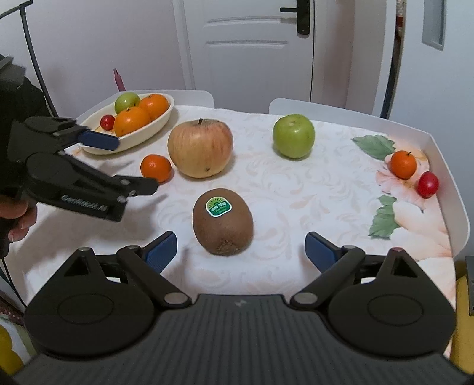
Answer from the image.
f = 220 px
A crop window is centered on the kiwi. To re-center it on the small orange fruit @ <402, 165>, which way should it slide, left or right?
right
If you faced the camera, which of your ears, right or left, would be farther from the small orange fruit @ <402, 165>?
right
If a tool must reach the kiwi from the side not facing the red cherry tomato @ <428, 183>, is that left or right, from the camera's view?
left
